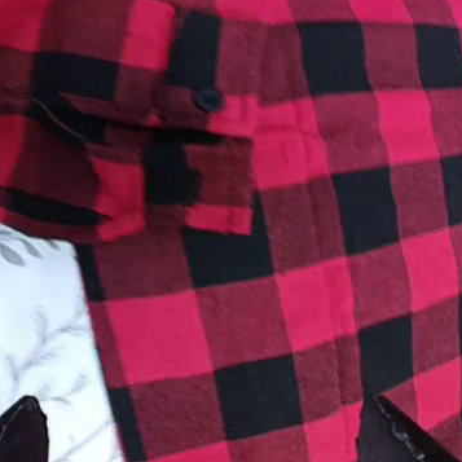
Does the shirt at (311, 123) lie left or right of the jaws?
right
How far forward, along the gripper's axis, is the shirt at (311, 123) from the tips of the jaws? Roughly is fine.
about 14 centimetres
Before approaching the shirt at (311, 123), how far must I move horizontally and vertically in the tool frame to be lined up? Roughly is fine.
5 centimetres to the right and 3 centimetres up
